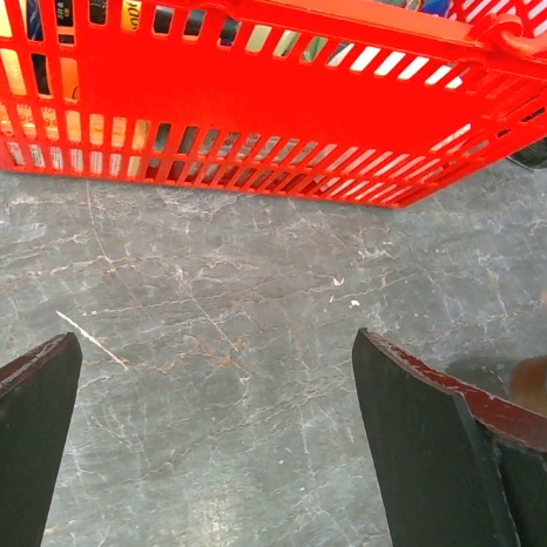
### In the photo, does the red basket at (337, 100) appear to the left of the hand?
no

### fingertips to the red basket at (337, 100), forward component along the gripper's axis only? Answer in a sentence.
The gripper's remaining advance to be level with the red basket at (337, 100) is 20 centimetres.

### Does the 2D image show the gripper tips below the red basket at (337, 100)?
Yes.

